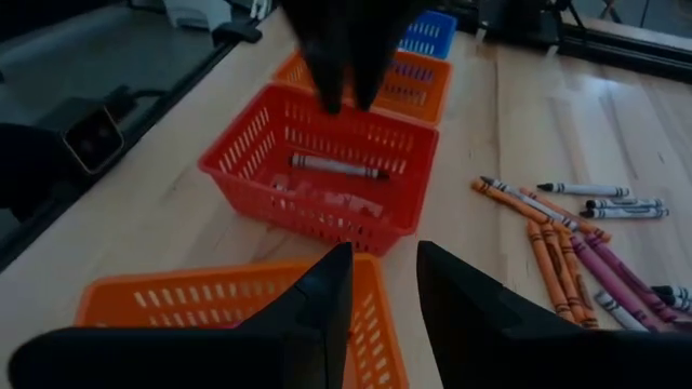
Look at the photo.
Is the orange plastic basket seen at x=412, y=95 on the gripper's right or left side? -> right
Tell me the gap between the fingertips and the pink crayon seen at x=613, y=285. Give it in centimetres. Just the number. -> 25.7
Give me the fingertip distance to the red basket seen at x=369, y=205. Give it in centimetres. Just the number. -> 19.0
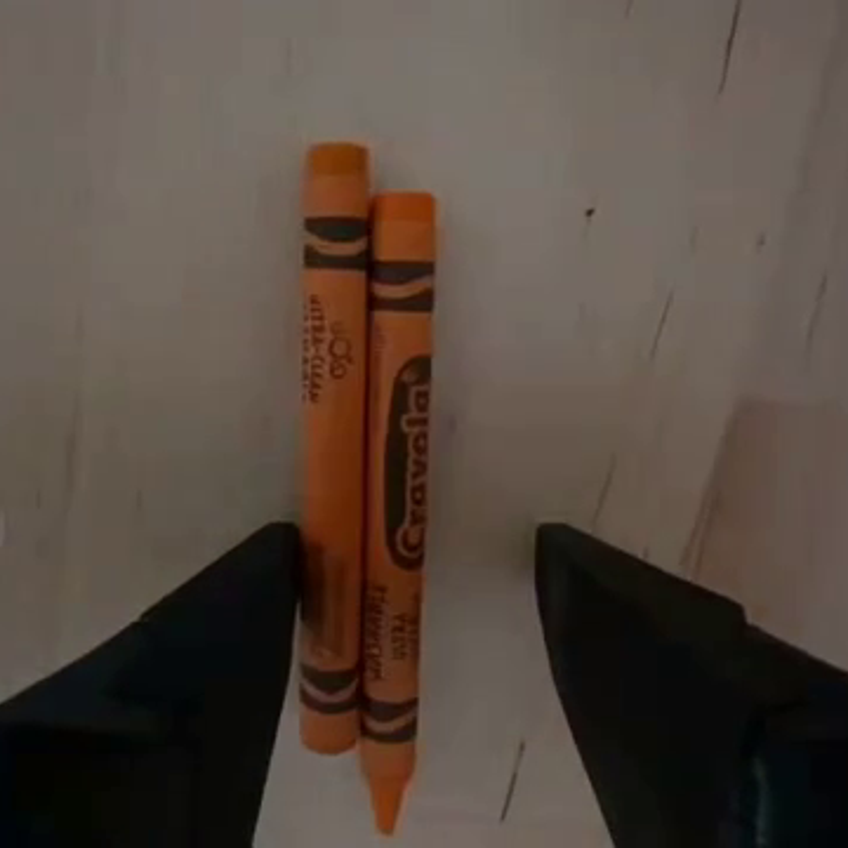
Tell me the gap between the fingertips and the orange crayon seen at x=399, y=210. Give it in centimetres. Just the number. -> 4.9
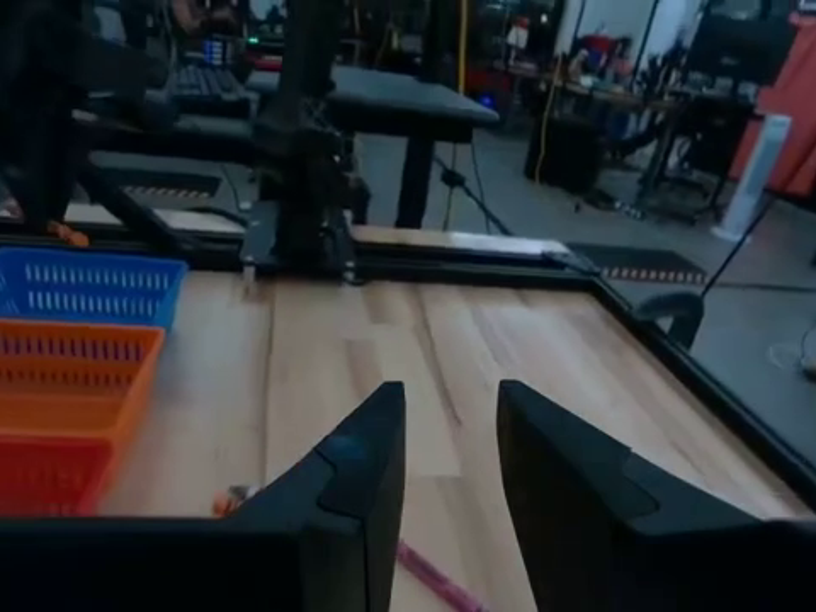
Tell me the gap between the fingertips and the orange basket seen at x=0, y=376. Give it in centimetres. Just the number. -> 39.1
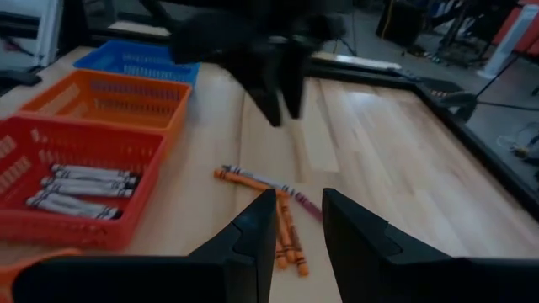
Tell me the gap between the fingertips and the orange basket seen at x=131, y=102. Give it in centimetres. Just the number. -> 35.0
